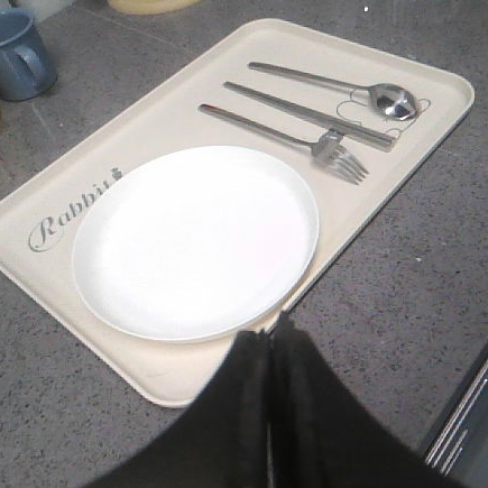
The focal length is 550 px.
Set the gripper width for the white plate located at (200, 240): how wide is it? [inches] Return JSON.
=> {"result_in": 7.1}
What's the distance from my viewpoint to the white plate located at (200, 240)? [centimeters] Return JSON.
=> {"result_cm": 41.9}
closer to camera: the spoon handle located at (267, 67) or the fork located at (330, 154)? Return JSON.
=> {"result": "fork"}
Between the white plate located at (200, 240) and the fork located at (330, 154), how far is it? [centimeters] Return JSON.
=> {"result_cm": 13.4}
